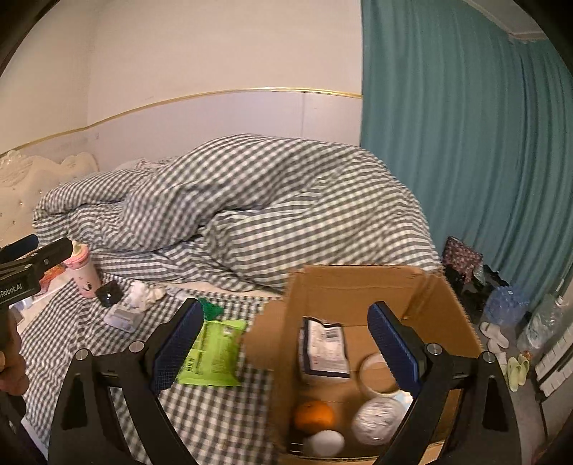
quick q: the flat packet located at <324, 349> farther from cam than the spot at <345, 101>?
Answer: Nope
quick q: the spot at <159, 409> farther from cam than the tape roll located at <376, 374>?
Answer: Nope
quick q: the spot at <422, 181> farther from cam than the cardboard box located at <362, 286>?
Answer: Yep
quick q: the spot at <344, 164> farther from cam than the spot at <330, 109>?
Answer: Nope
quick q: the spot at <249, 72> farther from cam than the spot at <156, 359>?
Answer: Yep
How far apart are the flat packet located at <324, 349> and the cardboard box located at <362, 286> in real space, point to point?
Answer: 0.120 m
